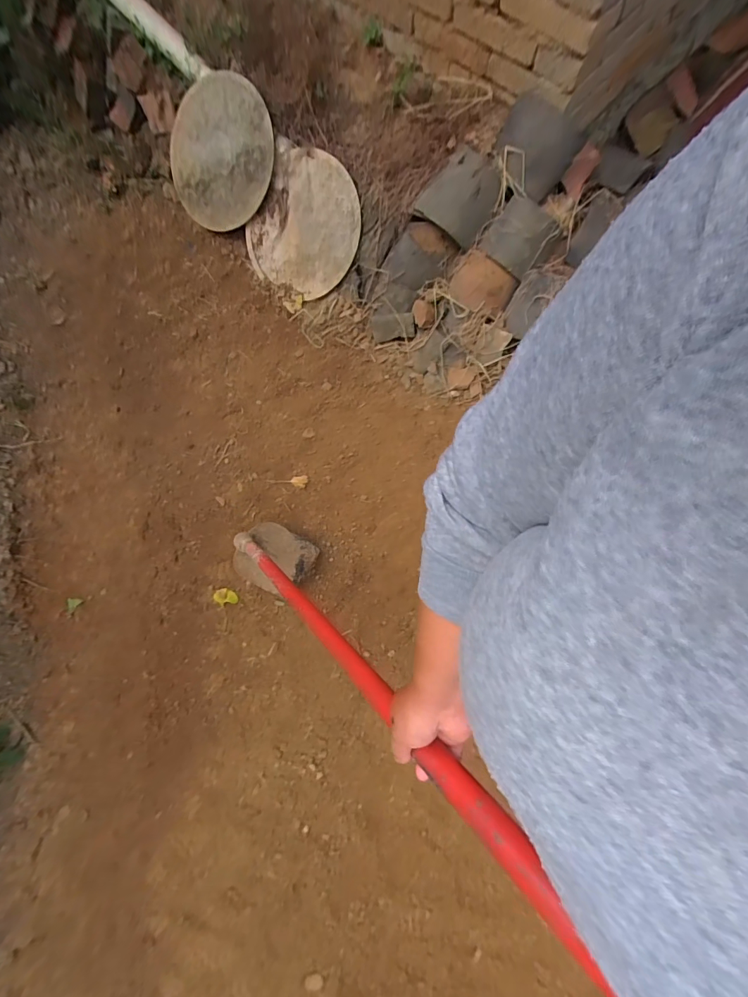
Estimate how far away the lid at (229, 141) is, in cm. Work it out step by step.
Edges: (221, 70), (221, 233)
Real span: about 49.3 cm
Span in the image = 233 - 70 = 163 px
Focal length: about 410 px
Distance = focal length * real span / span in the image = 410 * 49.3 / 163 = 124.0 cm
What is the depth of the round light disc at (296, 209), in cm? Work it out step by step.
Edges: (330, 154), (283, 290)
Real span: about 43.2 cm
Span in the image = sqrt((330 - 283)^2 + (290 - 154)^2) = 144 px
Distance = focal length * real span / span in the image = 410 * 43.2 / 144 = 123.0 cm
